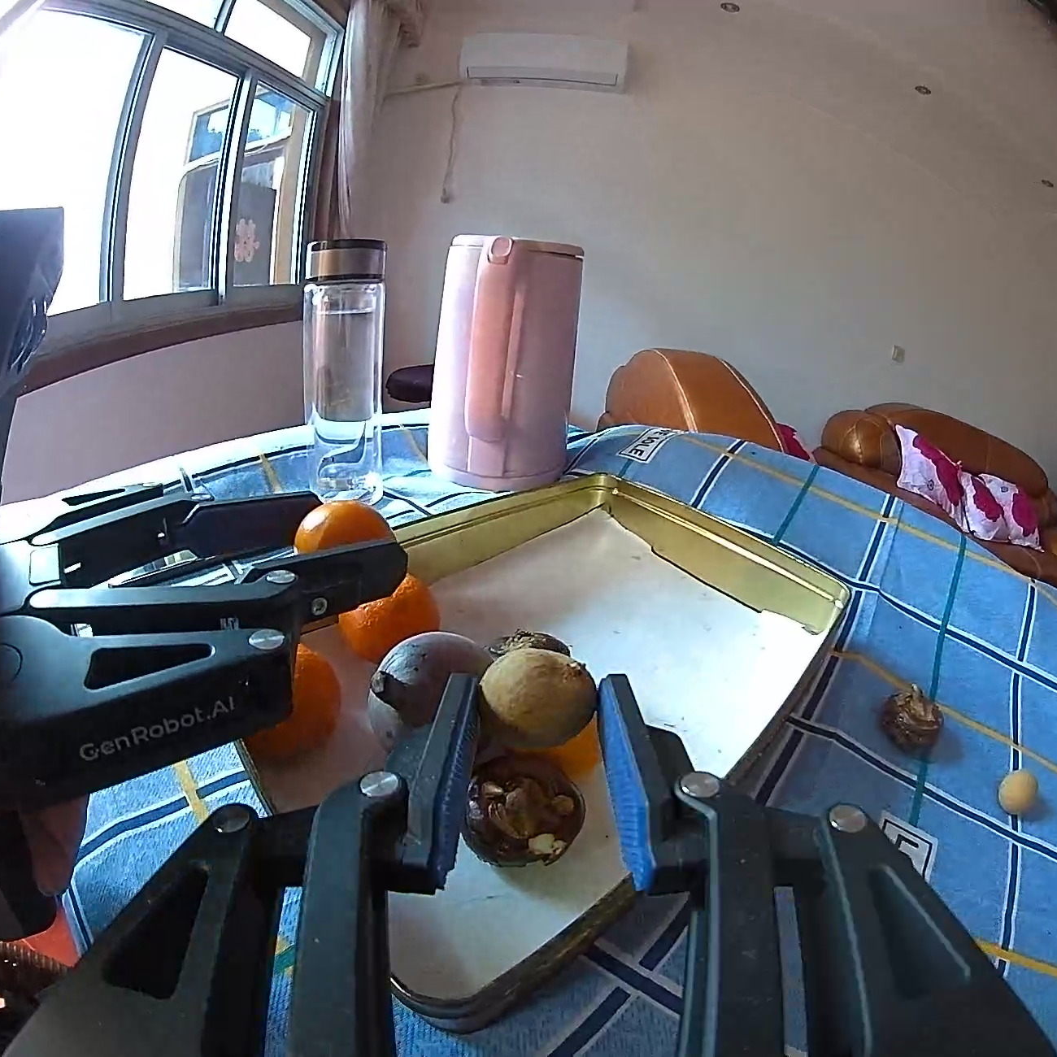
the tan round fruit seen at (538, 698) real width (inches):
1
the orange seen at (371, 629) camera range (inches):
8
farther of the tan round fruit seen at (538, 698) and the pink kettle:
pink kettle
